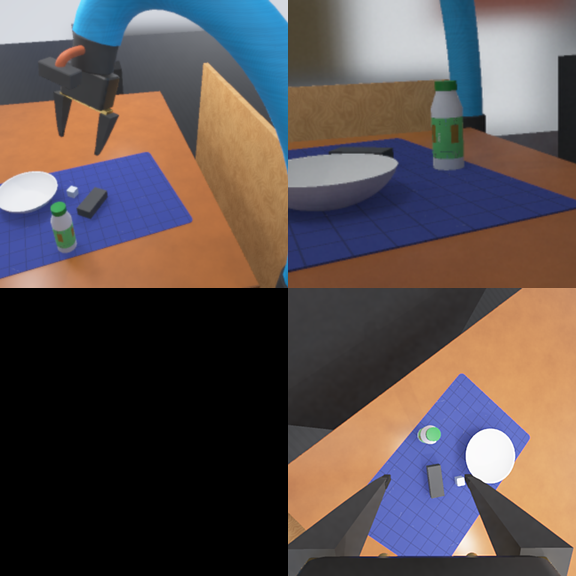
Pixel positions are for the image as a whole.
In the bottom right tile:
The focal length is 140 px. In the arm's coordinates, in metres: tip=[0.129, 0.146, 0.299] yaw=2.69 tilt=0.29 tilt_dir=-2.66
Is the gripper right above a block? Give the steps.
Block: at (435, 480)
Where the gripper would land: (411, 452)
Offset right in the picture ≈ 0.060 m
Offset up in the picture ≈ -0.076 m
Picture right, in the arm's axes = (cos(yaw), sin(yaw)) = (cos(2.69), sin(2.69)) = (-0.900, 0.436)
Picture up, in the arm's axes = (-sin(yaw), cos(yaw)) = (-0.436, -0.900)
Move = offset right * picture right + offset up * picture up = 0.060 * (-0.900, 0.436) + (-0.076) * (-0.436, -0.900) = (-0.021, 0.095) m
Target = tip + move = (0.129, 0.146) + (-0.021, 0.095) = (0.108, 0.241) m
Distance to move = sqrt((-0.021)^2 + 0.095^2) = 0.097 m
Lined up (within 0.02 m)? 0.097 >= 0.02, so no
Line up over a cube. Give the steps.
Cube: at (459, 480)
Where the gripper would land: (411, 452)
Offset right in the picture ≈ 0.133 m
Offset up in the picture ≈ -0.082 m
Picture right, in the arm's axes = (cos(yaw), sin(yaw)) = (cos(2.69), sin(2.69)) = (-0.900, 0.436)
Picture up, in the arm's axes = (-sin(yaw), cos(yaw)) = (-0.436, -0.900)
Move = offset right * picture right + offset up * picture up = 0.133 * (-0.900, 0.436) + (-0.082) * (-0.436, -0.900) = (-0.084, 0.132) m
Target = tip + move = (0.129, 0.146) + (-0.084, 0.132) = (0.045, 0.278) m
Distance to move = sqrt((-0.084)^2 + 0.132^2) = 0.156 m
Lined up before moving (within 0.02 m)? 0.156 >= 0.02, so no
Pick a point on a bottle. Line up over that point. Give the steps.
Bottle: at (429, 434)
Where the gripper would land: (411, 452)
Offset right in the picture ≈ 0.029 m
Offset up in the picture ≈ 0.048 m
Picture right, in the arm's axes = (cos(yaw), sin(yaw)) = (cos(2.69), sin(2.69)) = (-0.900, 0.436)
Picture up, in the arm's axes = (-sin(yaw), cos(yaw)) = (-0.436, -0.900)
Move = offset right * picture right + offset up * picture up = 0.029 * (-0.900, 0.436) + 0.048 * (-0.436, -0.900) = (-0.047, -0.031) m
Target = tip + move = (0.129, 0.146) + (-0.047, -0.031) = (0.082, 0.115) m
Distance to move = sqrt((-0.047)^2 + (-0.031)^2) = 0.056 m
Lined up before moving (within 0.02 m)? 0.056 >= 0.02, so no
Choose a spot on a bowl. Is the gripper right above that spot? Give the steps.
Bowl: at (490, 455)
Where the gripper would land: (411, 452)
Offset right in the picture ≈ 0.241 m
Offset up in the picture ≈ -0.016 m
Picture right, in the arm's axes = (cos(yaw), sin(yaw)) = (cos(2.69), sin(2.69)) = (-0.900, 0.436)
Picture up, in the arm's axes = (-sin(yaw), cos(yaw)) = (-0.436, -0.900)
Move = offset right * picture right + offset up * picture up = 0.241 * (-0.900, 0.436) + (-0.016) * (-0.436, -0.900) = (-0.210, 0.119) m
Target = tip + move = (0.129, 0.146) + (-0.210, 0.119) = (-0.081, 0.265) m
Distance to move = sqrt((-0.210)^2 + 0.119^2) = 0.241 m
Lined up (within 0.02 m)? 0.241 >= 0.02, so no
